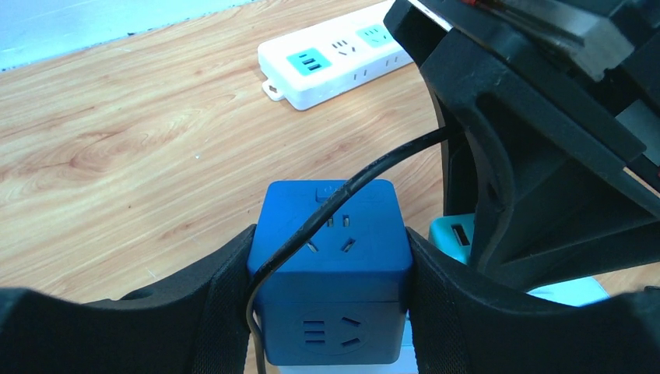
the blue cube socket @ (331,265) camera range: 11.5 cm
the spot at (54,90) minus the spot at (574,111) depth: 25.7 cm
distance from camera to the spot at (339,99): 33.8 cm
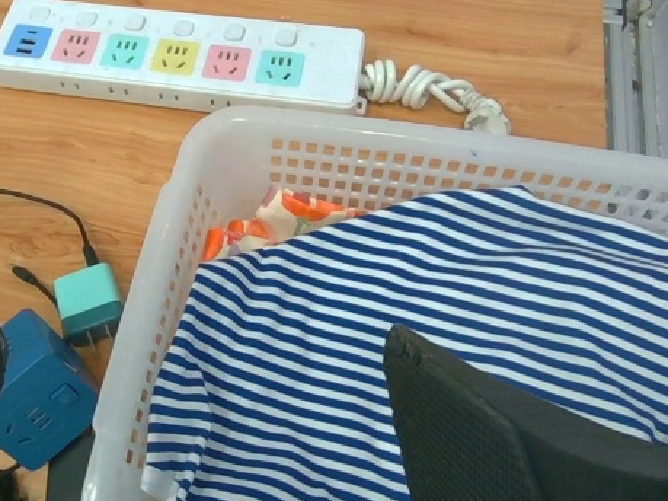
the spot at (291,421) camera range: 36.0 cm
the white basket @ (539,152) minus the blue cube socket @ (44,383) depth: 5.3 cm
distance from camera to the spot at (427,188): 39.7 cm
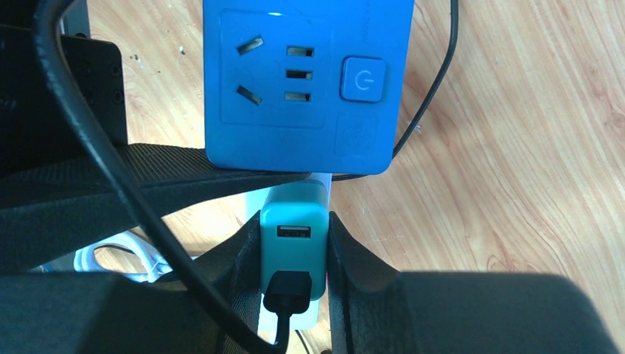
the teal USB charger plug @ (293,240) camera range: 11.7 cm
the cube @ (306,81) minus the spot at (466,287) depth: 5.9 cm
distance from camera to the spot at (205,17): 8.7 cm
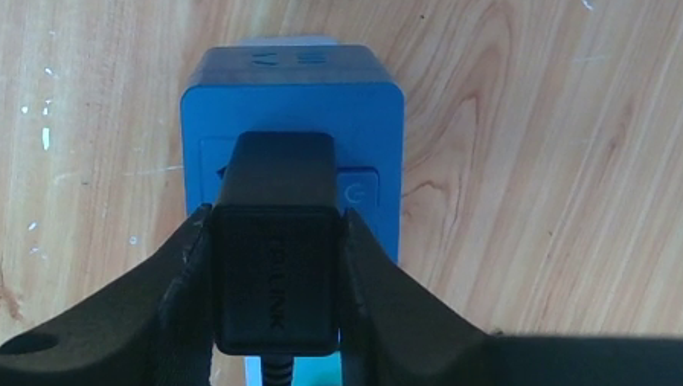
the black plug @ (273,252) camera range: 12.2 cm
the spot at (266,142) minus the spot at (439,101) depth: -11.1 cm
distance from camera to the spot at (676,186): 29.9 cm
